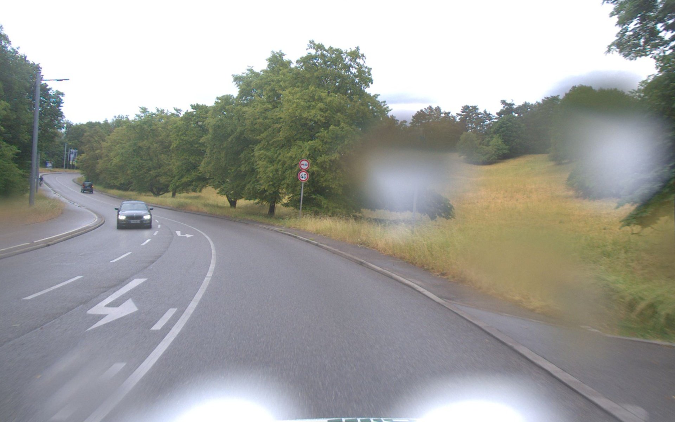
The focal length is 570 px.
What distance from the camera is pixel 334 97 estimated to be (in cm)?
3637

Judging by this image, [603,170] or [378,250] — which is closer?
[603,170]

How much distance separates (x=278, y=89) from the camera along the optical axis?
4390 centimetres

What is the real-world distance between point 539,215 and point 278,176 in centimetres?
2313

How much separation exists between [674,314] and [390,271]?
6221mm

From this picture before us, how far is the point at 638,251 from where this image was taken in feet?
60.7

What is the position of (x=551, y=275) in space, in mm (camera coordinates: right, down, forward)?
(3979, 1242, 10837)

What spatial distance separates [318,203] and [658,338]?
95.5 ft

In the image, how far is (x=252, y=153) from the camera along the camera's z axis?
4459cm

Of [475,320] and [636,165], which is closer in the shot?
[475,320]

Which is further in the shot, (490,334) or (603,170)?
(603,170)

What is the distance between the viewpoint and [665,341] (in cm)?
672

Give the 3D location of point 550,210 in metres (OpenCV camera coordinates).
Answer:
(18.13, 0.20, 49.61)

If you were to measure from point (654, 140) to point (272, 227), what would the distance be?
69.6ft

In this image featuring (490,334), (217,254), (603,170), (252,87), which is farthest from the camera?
(252,87)

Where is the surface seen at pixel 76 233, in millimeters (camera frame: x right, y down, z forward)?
(-12382, 1143, 26353)

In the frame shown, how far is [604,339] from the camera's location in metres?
6.72

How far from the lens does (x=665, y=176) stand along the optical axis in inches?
508

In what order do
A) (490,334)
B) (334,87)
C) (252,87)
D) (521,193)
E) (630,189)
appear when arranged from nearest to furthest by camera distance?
1. (490,334)
2. (630,189)
3. (334,87)
4. (252,87)
5. (521,193)

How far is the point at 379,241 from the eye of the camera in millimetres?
18759

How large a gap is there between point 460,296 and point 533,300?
1.22m

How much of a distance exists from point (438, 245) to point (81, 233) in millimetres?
19296

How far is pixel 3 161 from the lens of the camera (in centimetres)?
3293
